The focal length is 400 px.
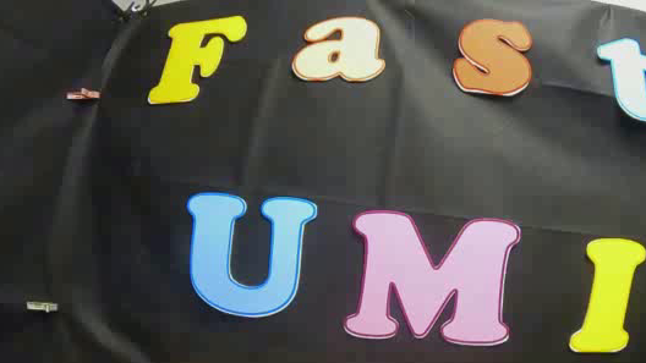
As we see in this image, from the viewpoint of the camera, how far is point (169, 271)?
35.89 inches

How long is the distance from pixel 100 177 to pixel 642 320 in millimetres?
1418

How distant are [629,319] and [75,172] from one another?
1480 mm

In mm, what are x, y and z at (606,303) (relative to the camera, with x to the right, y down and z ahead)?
(560, 274, 620)

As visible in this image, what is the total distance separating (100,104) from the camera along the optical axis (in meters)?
1.100

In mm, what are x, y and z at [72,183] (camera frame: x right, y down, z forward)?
(-750, -15, 1026)

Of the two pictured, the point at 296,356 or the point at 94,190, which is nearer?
the point at 296,356

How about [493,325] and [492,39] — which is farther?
[492,39]

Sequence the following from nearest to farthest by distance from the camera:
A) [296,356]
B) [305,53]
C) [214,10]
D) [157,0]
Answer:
[296,356], [305,53], [214,10], [157,0]

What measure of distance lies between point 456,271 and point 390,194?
21.8cm

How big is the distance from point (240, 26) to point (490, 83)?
2.164 feet

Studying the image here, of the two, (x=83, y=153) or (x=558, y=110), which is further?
(x=83, y=153)

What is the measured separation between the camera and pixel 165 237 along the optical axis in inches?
36.59

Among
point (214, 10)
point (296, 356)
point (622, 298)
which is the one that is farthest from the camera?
point (214, 10)

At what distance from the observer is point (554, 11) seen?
76.0cm

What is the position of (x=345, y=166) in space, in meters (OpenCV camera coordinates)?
(0.046, -0.035, 0.826)

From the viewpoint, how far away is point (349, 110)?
33.37 inches

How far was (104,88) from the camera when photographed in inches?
43.79

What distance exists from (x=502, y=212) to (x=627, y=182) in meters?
0.288

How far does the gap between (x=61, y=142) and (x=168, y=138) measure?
1.311 ft

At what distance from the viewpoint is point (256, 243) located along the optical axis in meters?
0.853

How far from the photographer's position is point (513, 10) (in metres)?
0.790

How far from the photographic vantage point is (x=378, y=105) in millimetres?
831
